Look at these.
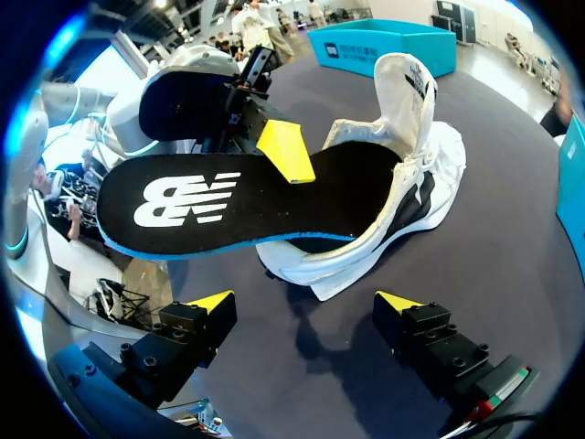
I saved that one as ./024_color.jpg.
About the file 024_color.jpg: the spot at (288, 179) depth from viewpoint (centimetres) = 10.0
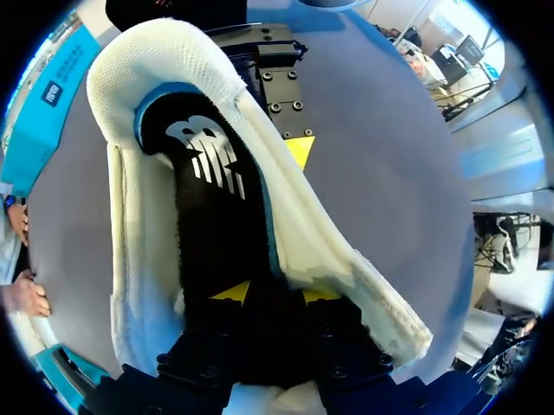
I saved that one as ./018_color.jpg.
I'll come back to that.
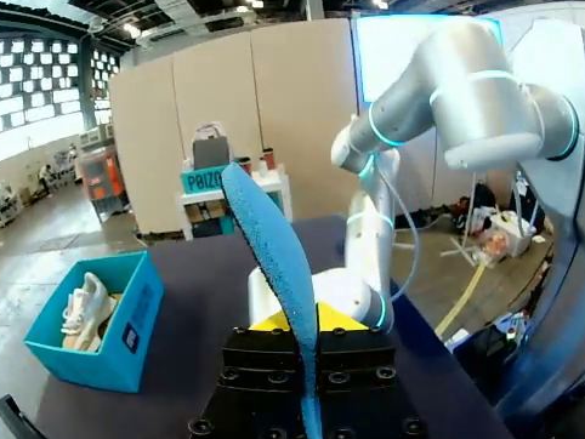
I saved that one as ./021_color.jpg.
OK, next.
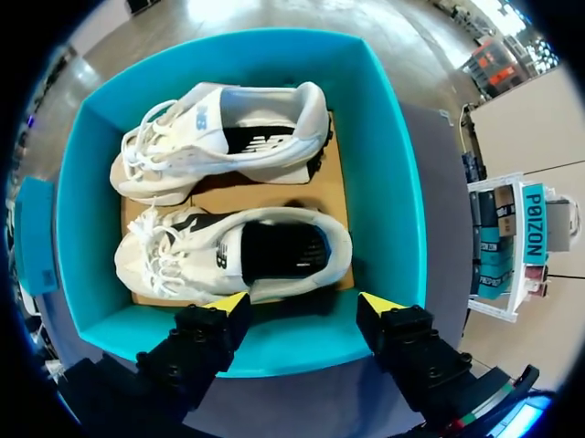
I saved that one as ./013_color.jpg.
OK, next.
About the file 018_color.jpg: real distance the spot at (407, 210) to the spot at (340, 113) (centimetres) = 11.3
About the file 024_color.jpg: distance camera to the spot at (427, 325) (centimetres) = 6.3
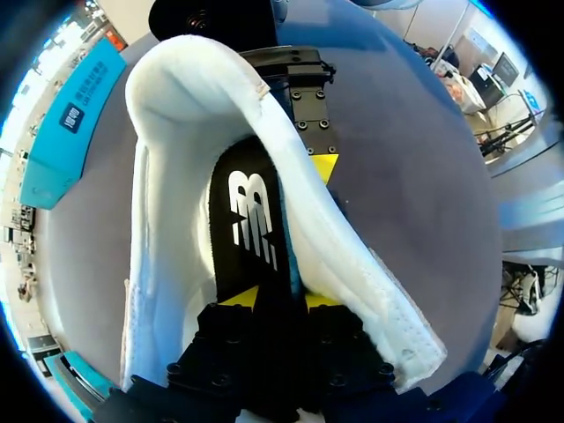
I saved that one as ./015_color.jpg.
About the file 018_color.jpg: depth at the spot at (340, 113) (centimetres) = 14.8
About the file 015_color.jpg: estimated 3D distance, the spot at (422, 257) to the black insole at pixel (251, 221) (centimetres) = 14.6
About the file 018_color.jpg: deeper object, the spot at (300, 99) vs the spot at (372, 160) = spot at (372, 160)
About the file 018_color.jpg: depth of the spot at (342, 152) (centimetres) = 14.5
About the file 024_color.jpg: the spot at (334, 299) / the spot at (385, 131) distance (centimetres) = 17.9
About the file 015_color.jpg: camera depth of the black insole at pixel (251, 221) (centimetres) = 10.3
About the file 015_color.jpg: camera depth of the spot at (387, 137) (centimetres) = 14.4
